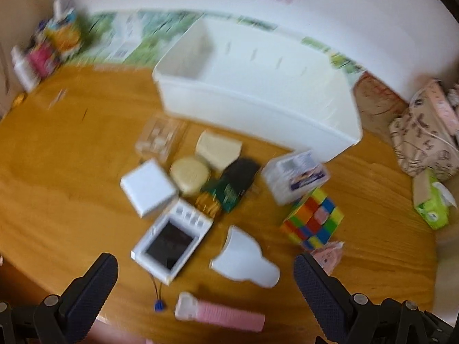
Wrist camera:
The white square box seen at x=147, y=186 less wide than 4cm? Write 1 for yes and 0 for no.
0
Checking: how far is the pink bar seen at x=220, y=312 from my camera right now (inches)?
8.0in
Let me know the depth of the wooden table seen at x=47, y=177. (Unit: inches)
10.5in
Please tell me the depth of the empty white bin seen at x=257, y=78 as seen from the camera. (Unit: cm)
36.4cm
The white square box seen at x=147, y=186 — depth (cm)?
24.2cm
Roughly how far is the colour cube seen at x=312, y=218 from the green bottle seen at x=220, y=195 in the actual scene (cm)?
10.9cm
